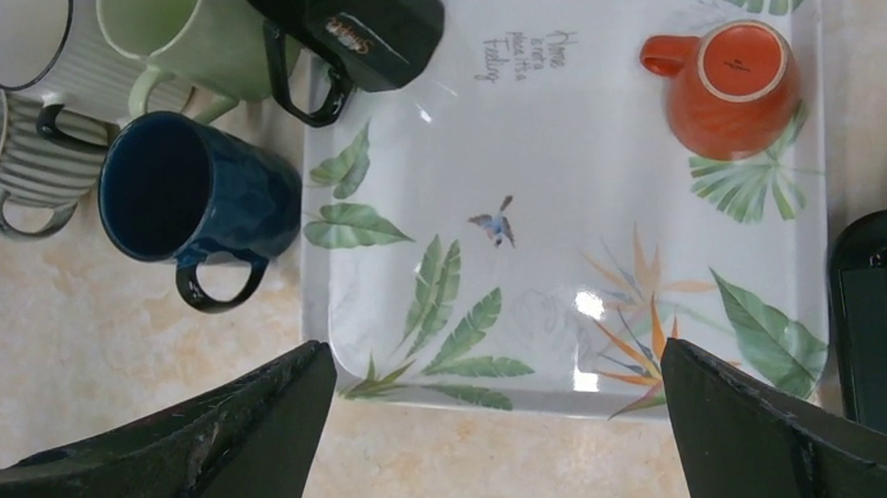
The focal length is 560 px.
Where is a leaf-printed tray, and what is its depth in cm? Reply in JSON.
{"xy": [532, 242], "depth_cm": 32.9}
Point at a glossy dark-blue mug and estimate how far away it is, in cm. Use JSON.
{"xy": [185, 161], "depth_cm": 36.2}
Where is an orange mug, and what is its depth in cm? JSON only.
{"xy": [732, 67], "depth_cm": 24.9}
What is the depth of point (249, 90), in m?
0.384
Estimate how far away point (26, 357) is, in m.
0.465
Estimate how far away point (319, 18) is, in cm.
28.4
